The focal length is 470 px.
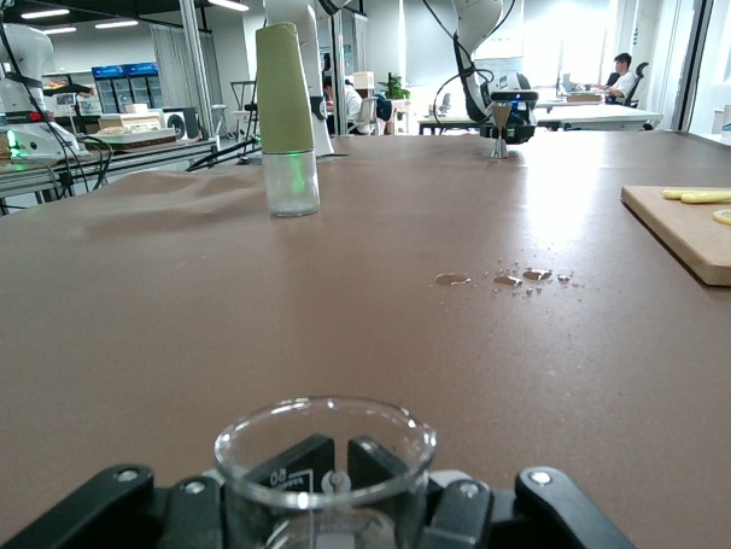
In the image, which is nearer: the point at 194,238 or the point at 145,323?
the point at 145,323

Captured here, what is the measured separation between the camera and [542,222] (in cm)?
55.1

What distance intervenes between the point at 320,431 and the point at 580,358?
184mm

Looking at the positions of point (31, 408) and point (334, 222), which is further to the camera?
point (334, 222)

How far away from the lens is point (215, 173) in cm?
102.0

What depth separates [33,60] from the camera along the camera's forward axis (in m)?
1.459

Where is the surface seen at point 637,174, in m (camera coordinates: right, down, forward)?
(0.489, -0.180, 0.822)

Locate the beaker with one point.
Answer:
[323,449]

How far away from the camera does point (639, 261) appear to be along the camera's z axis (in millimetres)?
413

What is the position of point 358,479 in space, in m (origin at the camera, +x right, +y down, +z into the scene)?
(-0.002, 0.055, 0.125)

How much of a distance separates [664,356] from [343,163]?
0.924 m

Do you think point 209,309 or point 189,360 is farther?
point 209,309

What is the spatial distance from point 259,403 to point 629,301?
27.0 cm

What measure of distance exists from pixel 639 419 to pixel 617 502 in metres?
0.058

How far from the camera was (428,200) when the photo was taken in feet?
2.249

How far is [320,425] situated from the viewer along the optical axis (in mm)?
152

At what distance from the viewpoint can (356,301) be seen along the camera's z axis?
0.363m

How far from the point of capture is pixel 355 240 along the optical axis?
1.693 ft
